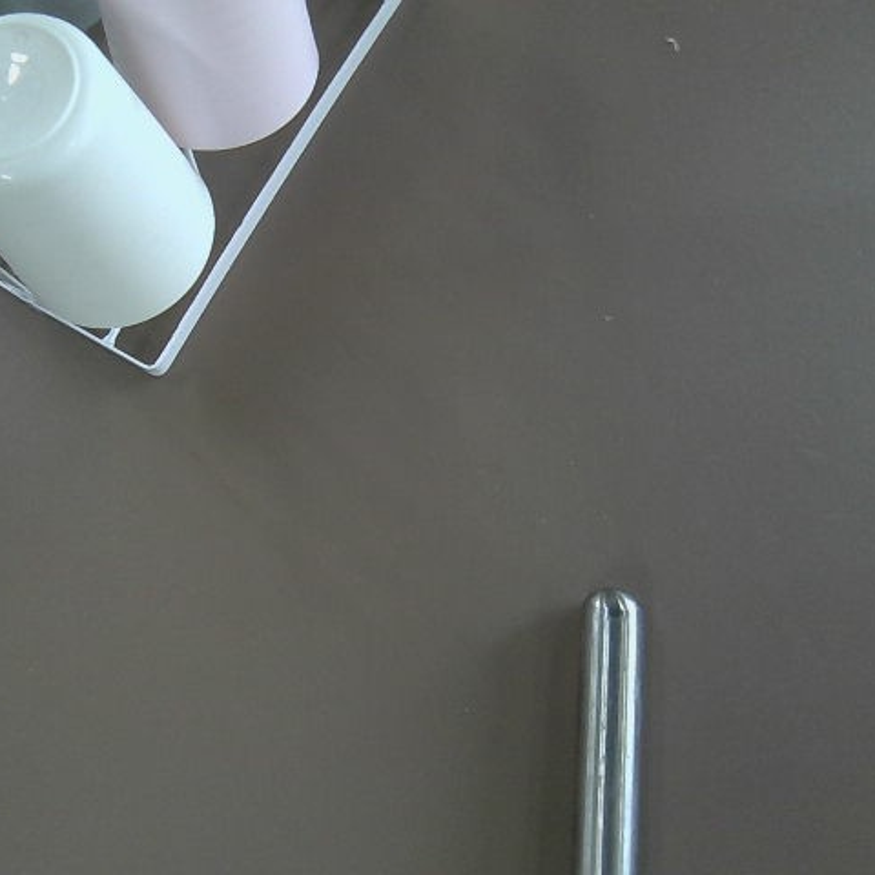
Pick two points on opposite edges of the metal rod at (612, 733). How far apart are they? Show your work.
True size: about 2.2 cm
Opposite edges: (582, 732), (639, 734)
Apparent size = sqrt((639 - 582)^2 + (734 - 732)^2) = 57 px
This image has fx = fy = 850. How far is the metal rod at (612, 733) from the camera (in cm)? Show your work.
Distance = focal length * true size / apparent size = 850 * 2.2 / 57 = 32.8 cm
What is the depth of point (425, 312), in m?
0.384
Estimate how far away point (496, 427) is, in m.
0.375
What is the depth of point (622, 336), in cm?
37.8
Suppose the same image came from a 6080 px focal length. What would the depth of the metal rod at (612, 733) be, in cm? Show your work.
Distance = focal length * true size / apparent size = 6080 * 2.2 / 57 = 234.7 cm
